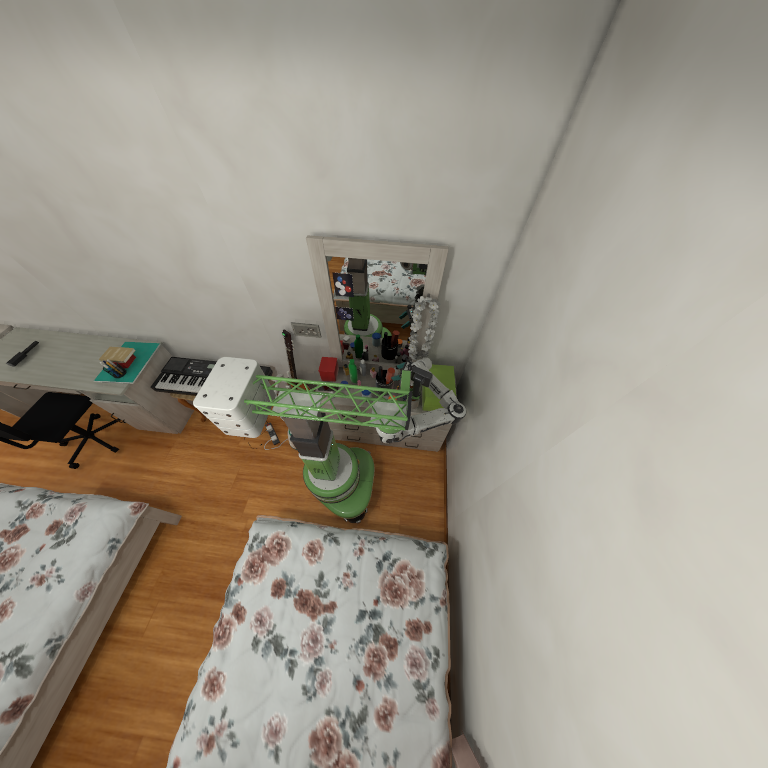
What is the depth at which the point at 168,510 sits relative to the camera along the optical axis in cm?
221.4

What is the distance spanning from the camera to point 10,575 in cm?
146.9

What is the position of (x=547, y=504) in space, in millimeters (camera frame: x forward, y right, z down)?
(849, 511, 377)

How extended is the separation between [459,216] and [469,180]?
0.140m

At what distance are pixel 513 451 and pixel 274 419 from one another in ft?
7.432

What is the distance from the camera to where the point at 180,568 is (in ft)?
6.545

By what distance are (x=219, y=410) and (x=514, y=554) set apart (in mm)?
1255

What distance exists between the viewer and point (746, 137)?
428mm

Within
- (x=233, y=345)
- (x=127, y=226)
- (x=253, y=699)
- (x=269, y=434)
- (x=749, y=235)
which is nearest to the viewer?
(x=749, y=235)

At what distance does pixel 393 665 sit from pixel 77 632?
1.759 m

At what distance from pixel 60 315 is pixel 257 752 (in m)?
3.093

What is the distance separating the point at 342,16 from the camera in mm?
832

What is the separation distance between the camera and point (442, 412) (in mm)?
1389

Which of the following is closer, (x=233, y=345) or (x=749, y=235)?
(x=749, y=235)

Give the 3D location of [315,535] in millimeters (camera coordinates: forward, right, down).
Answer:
(1614, -407, 900)

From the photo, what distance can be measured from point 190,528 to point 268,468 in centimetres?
68.8

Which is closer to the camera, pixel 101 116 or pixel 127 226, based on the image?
pixel 101 116

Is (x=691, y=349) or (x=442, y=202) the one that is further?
(x=442, y=202)

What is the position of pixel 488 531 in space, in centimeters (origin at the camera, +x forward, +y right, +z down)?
(129.8, 49.9, 70.5)

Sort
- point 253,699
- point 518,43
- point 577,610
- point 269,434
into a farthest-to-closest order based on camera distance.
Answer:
1. point 269,434
2. point 253,699
3. point 518,43
4. point 577,610

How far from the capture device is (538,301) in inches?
41.15

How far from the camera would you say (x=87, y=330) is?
7.466 ft

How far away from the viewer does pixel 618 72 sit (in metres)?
0.734
